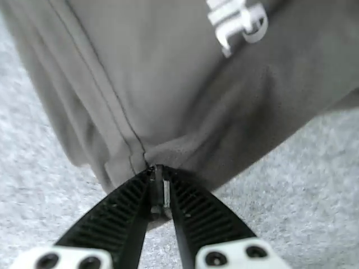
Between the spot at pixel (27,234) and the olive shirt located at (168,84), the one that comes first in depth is the olive shirt located at (168,84).
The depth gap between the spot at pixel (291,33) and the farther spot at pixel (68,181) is 4.5 centimeters.
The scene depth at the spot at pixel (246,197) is 18.0 centimeters.
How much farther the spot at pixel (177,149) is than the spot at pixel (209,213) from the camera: 5.0 centimeters.
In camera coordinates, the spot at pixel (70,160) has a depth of 15.5 centimeters.
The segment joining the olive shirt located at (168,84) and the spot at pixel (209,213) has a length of 6.6 centimeters.
